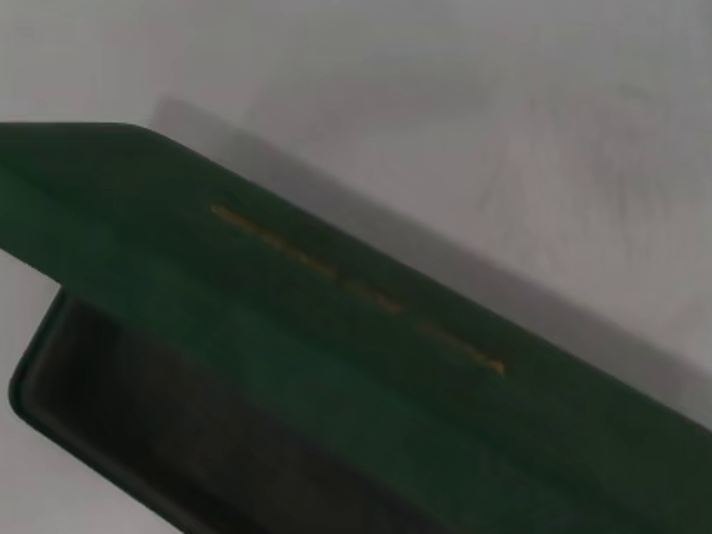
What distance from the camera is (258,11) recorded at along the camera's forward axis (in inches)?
10.94

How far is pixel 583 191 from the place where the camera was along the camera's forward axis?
0.801 feet

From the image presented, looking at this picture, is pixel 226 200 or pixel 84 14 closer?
pixel 226 200

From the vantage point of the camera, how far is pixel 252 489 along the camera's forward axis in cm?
25.6

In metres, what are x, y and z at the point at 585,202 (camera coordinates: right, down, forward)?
(0.053, -0.015, 0.244)

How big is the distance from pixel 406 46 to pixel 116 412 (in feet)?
0.384

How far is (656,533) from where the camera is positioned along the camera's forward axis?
165mm

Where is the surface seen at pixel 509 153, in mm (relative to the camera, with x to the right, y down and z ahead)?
(37, -27, 251)

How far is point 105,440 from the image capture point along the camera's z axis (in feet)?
0.878

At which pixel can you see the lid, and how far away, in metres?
(326, 345), 0.183 metres

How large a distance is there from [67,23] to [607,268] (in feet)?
0.540

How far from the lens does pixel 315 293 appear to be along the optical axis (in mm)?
200

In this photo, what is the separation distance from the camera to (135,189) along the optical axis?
0.215m

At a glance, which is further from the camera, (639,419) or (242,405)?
(242,405)

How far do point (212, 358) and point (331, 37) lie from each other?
0.370 feet

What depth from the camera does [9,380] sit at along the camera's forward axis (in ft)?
0.962

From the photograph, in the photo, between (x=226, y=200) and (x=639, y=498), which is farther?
(x=226, y=200)

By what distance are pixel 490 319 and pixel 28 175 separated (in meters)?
0.098
